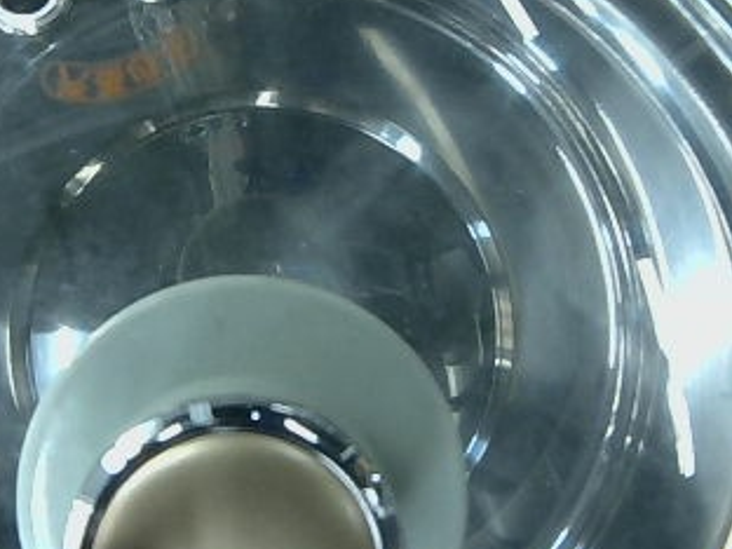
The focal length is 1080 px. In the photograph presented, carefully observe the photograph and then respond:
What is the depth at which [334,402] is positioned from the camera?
0.479 ft

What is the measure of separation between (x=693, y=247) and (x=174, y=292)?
103 millimetres

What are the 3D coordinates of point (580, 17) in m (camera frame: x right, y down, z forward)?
(0.039, -0.047, 0.194)

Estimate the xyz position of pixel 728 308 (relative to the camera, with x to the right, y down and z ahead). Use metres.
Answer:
(0.068, 0.006, 0.206)

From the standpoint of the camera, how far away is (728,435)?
0.694 ft

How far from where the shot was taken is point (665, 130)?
0.199 m

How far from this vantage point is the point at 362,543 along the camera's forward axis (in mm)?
138

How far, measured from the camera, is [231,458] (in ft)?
0.448

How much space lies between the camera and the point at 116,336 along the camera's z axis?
0.154m

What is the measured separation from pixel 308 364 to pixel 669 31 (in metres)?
0.092

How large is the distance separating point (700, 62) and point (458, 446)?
0.265ft

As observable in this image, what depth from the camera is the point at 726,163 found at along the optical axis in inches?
7.72

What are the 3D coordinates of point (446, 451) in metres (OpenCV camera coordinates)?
(0.012, 0.026, 0.164)

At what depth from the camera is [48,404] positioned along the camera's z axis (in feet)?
0.520

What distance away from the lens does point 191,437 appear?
0.136 metres
